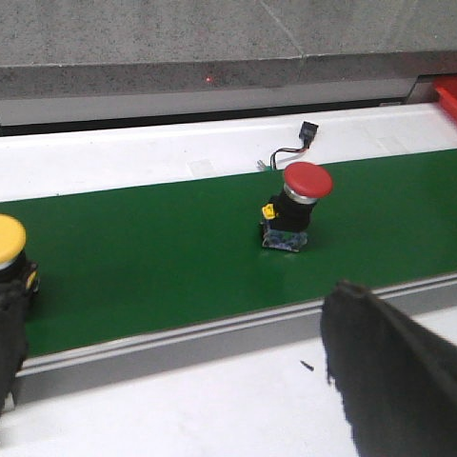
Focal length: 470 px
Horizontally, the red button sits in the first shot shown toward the right.
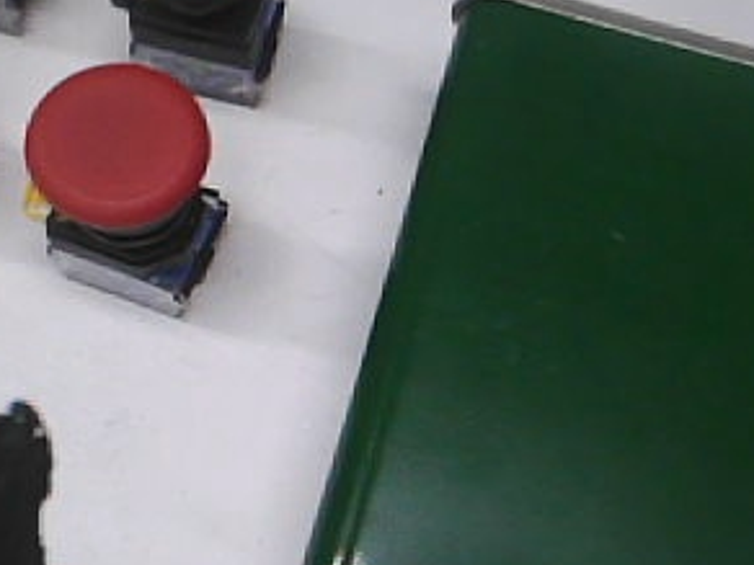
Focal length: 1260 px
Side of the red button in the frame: left.
